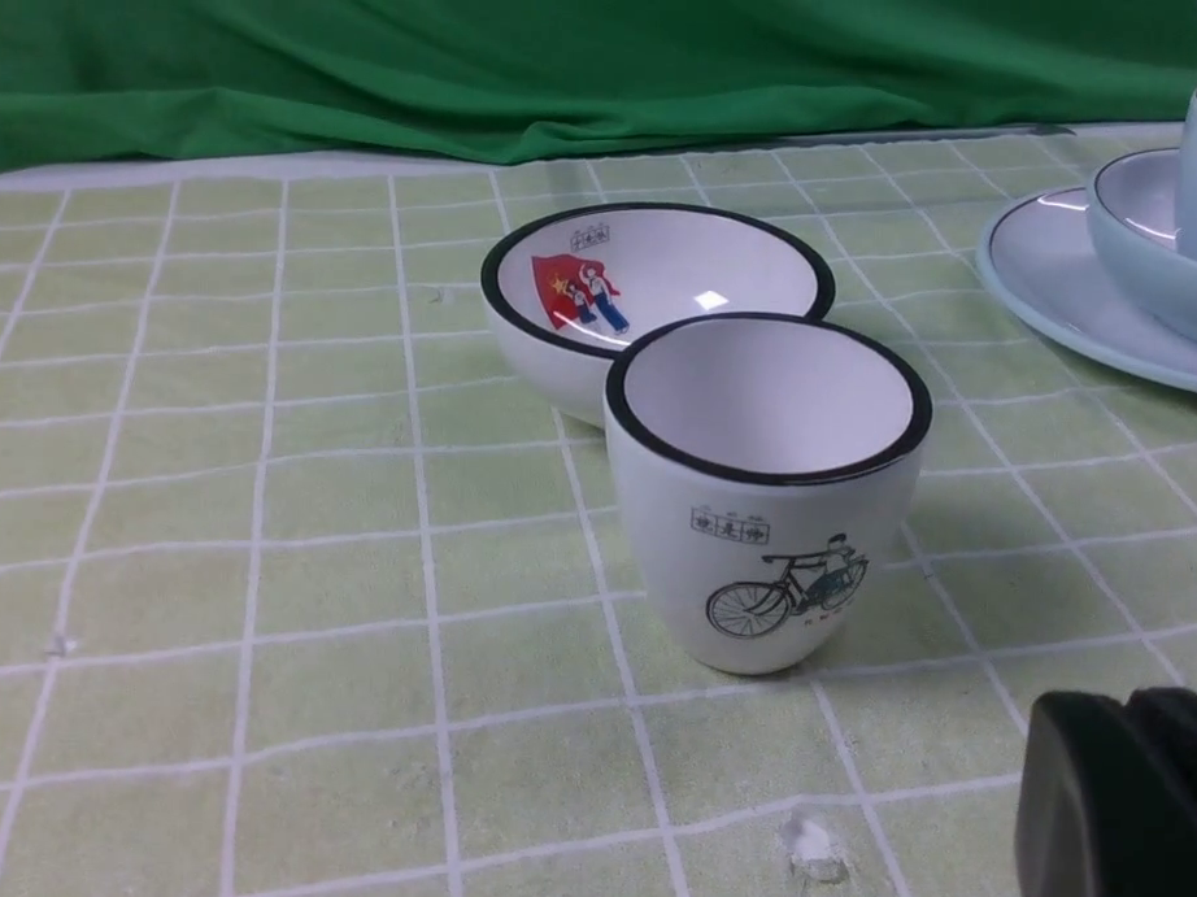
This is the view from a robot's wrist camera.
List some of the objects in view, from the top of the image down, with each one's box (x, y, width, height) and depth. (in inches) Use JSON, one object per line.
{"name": "white bowl with black rim", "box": [480, 203, 355, 225], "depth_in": 16.3}
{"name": "white cup with bicycle", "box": [604, 313, 328, 362], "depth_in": 12.4}

